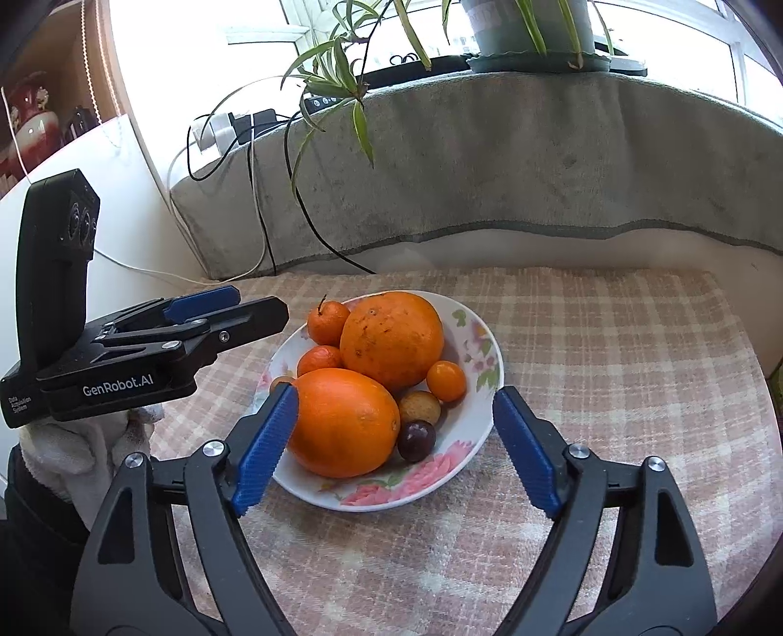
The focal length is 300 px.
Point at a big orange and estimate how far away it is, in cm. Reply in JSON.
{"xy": [391, 337], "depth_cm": 17.9}
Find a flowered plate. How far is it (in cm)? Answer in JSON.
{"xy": [482, 342], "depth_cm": 19.5}
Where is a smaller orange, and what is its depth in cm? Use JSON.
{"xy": [342, 420], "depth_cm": 14.0}
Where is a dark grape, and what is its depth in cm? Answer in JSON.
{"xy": [416, 440], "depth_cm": 15.5}
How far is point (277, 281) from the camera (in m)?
0.406
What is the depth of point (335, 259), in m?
0.385
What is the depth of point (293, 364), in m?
0.237
